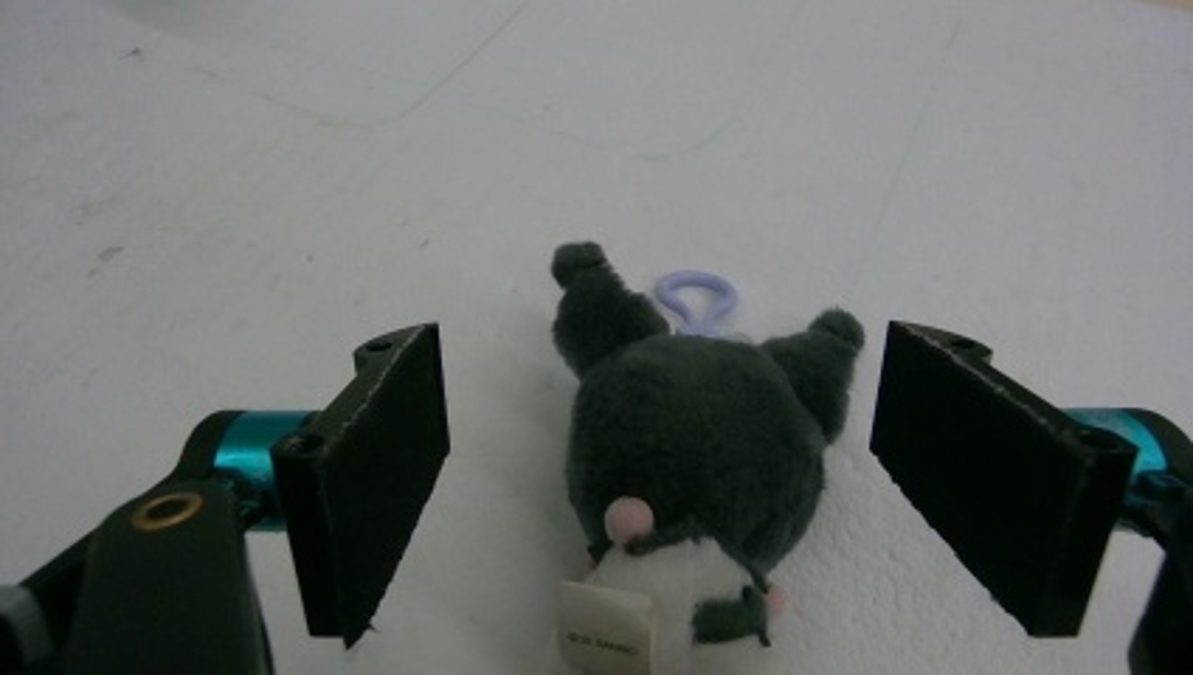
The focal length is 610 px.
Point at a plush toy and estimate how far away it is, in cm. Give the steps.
Position in the image: (707, 414)
Opposite edges: (569, 458), (820, 458)
Apparent span = 820 − 569 = 251 px
True span ≈ 5.8 cm
Distance = focal length × true span / apparent span = 610 × 5.8 / 251 = 14.1 cm
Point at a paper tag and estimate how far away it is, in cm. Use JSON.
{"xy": [606, 614], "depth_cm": 11.4}
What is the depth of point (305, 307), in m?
0.220
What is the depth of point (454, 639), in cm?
16.0
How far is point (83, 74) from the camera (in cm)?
30.7
